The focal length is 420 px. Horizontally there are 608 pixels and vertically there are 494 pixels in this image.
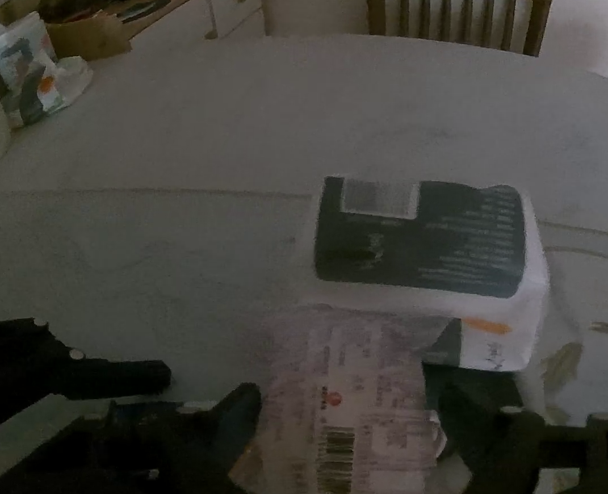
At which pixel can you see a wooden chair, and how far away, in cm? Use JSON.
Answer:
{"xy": [458, 1], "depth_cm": 90.4}

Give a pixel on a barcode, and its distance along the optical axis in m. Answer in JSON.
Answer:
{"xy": [336, 455], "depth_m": 0.132}

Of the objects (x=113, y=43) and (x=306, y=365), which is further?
(x=113, y=43)

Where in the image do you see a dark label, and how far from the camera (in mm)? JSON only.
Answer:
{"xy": [419, 240], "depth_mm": 174}

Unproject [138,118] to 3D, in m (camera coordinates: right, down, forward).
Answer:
(-0.173, -0.135, 0.402)

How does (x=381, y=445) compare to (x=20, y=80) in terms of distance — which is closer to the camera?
(x=381, y=445)

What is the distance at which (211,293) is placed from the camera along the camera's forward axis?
0.239 metres

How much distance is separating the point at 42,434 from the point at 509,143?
38.5cm

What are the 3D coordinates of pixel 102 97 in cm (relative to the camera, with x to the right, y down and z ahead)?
(-25.2, -18.8, 46.1)

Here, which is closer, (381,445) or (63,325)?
(381,445)

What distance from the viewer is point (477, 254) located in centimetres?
17.0

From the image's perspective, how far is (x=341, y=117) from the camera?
0.349 meters

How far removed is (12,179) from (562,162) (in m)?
0.529

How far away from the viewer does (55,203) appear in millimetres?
327

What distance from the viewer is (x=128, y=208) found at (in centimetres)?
30.5

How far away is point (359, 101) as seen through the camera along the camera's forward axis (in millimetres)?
365

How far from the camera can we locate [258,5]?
100.9 cm

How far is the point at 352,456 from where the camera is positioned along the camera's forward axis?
0.132 meters

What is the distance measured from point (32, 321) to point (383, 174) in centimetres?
23.8

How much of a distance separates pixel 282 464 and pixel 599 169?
32.1 centimetres
